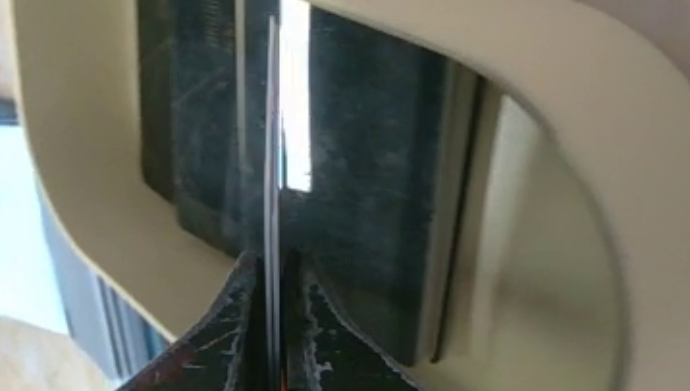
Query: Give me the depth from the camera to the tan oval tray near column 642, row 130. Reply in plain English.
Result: The tan oval tray near column 642, row 130 is at a depth of 11.8cm.
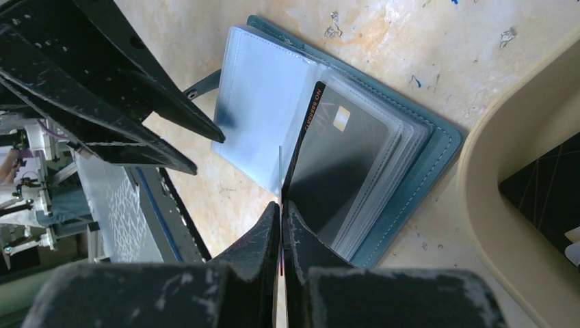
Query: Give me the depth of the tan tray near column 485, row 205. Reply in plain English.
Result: The tan tray near column 485, row 205 is at a depth of 9.3cm.
